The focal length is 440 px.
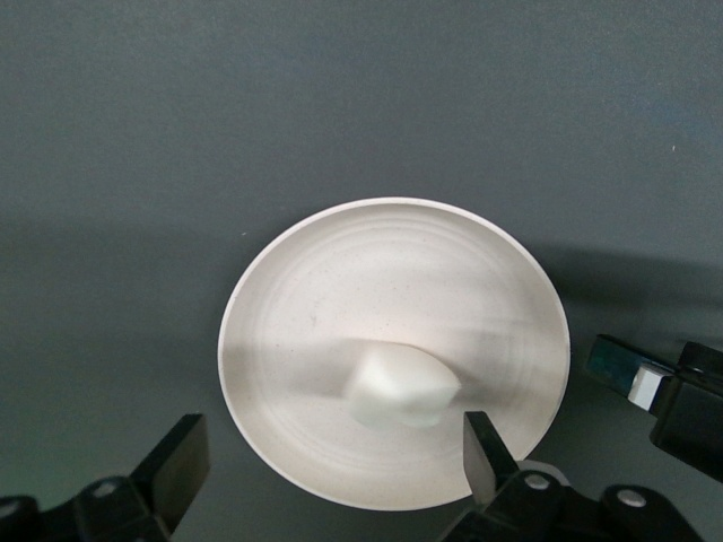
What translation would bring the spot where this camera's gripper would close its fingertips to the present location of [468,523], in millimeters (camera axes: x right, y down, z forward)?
(31, -14, -79)

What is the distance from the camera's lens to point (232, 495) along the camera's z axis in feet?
1.03

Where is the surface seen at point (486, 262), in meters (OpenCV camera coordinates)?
(0.068, -0.007, 0.244)

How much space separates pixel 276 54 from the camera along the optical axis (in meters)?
0.23

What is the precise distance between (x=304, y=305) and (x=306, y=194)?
2.56 inches

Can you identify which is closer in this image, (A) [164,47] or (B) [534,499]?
(B) [534,499]

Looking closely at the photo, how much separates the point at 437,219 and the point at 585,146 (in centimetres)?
9.0

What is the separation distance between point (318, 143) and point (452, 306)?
0.396 feet

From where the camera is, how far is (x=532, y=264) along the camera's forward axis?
8.85 inches

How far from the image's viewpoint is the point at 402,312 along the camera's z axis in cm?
26.2

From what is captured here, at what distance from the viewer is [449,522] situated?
12.51 inches

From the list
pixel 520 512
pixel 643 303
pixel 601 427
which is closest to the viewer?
pixel 520 512

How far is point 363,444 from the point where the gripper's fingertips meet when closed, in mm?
131

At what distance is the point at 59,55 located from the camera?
0.23 metres

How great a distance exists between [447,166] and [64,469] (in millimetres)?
334

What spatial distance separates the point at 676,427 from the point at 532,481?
0.427 ft

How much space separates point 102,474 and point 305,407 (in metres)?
0.16

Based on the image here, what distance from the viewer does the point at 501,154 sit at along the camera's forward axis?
237 millimetres

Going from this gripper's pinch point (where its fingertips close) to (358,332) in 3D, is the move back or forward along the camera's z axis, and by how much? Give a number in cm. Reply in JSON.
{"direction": "forward", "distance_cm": 10.3}

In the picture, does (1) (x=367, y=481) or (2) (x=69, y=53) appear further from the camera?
(1) (x=367, y=481)

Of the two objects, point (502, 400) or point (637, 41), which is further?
point (502, 400)

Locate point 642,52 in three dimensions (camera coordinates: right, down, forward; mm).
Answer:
(141, -113, 220)

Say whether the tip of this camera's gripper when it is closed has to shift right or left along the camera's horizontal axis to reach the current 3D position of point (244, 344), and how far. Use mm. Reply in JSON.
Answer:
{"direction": "left", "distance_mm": 61}

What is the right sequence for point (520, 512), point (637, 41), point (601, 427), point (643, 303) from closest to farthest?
point (520, 512) → point (637, 41) → point (643, 303) → point (601, 427)

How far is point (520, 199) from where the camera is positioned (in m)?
0.24

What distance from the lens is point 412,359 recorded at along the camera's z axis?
271 millimetres

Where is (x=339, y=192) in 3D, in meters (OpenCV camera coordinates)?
(-0.014, -0.047, 0.246)
